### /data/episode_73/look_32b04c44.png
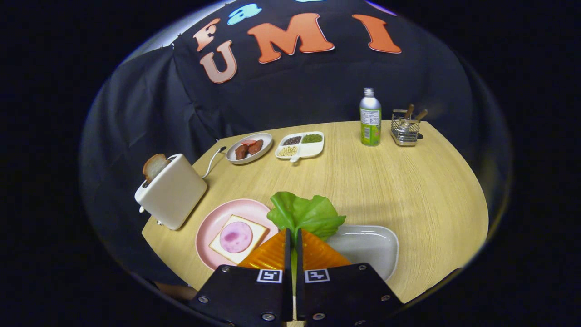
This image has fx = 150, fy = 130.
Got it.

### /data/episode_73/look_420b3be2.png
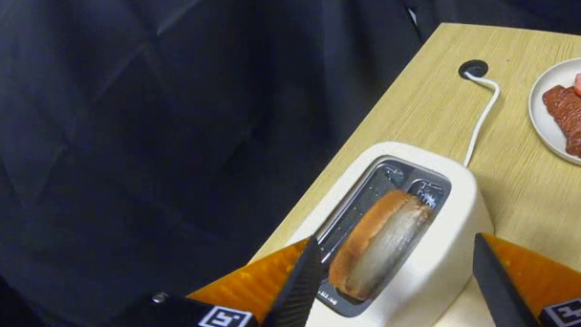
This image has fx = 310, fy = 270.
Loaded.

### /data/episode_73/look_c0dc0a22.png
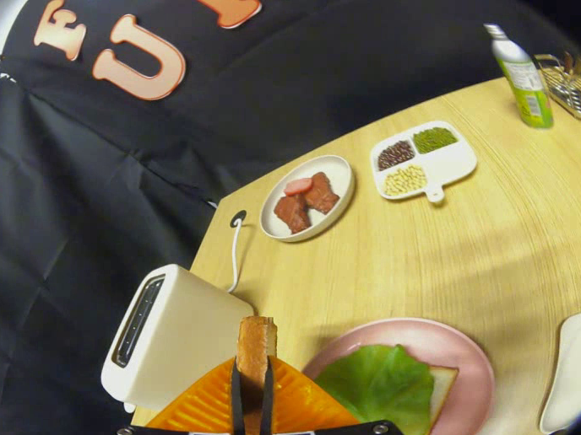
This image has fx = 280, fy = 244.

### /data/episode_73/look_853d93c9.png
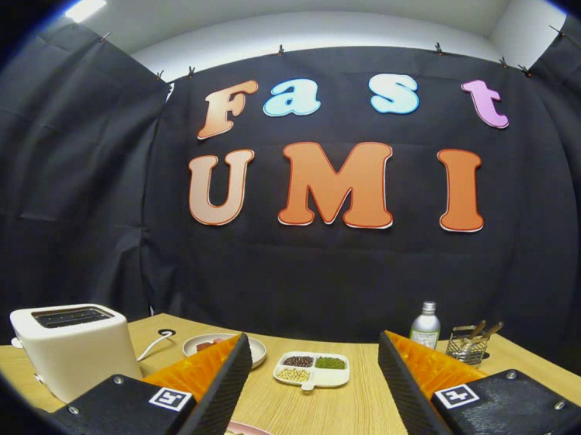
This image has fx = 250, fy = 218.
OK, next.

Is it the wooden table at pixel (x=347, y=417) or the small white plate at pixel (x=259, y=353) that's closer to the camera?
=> The wooden table
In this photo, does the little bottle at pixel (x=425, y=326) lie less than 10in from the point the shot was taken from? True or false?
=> False
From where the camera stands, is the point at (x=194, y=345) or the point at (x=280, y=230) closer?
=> The point at (x=194, y=345)
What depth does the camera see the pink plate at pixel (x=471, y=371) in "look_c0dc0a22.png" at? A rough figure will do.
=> 6in
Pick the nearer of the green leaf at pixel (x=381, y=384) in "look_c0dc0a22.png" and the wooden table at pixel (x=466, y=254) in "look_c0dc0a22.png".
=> The green leaf
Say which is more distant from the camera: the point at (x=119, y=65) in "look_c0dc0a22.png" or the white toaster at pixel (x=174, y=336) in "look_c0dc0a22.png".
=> The point at (x=119, y=65) in "look_c0dc0a22.png"
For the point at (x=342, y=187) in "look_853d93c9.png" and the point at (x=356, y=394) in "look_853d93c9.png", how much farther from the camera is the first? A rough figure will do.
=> 18in
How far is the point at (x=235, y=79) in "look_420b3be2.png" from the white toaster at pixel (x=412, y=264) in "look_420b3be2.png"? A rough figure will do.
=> 27in
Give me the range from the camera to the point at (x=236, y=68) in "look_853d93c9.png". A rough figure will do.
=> 43in
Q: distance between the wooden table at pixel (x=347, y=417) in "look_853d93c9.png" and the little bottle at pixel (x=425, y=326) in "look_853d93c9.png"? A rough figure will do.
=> 10in
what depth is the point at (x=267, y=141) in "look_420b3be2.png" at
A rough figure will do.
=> 34in
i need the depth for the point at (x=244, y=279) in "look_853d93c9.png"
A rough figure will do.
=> 34in
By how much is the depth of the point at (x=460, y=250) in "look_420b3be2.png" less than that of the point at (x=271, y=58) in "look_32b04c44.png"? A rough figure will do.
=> 12in
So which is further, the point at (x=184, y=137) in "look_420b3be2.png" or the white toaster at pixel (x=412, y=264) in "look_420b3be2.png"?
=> The point at (x=184, y=137) in "look_420b3be2.png"
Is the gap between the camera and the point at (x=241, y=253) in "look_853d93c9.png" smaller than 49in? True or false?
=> True
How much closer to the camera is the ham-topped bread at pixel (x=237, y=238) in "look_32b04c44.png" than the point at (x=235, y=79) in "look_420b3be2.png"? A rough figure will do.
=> 21in
